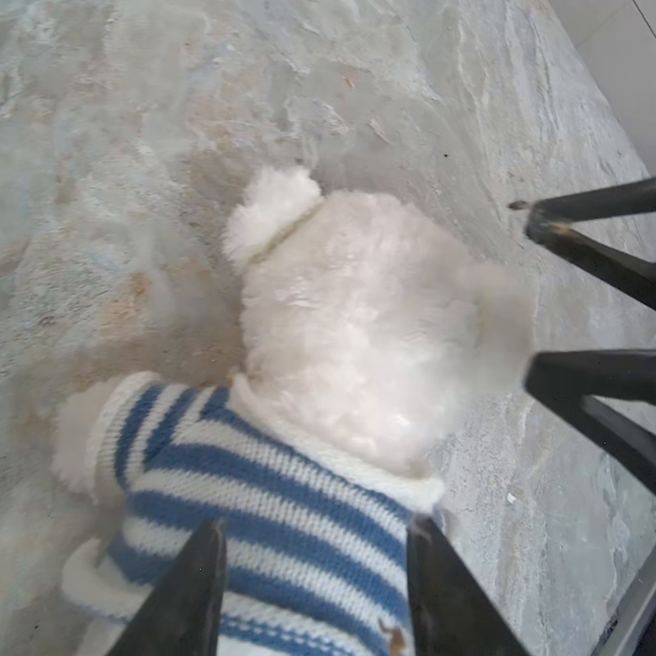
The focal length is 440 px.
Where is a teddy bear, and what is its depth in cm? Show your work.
Pixel: (386, 327)
Endpoints: (123, 378), (437, 507)
Size in pixels = √((437 − 123)² + (507 − 378)²) = 339 px
Physical size ≈ 13.6 cm
Distance from the camera = focal length × physical size / size in pixels = 440 × 13.6 / 339 = 17.7 cm
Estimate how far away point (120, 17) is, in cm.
28.3
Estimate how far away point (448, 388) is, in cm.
18.1
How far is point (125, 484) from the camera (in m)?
0.167
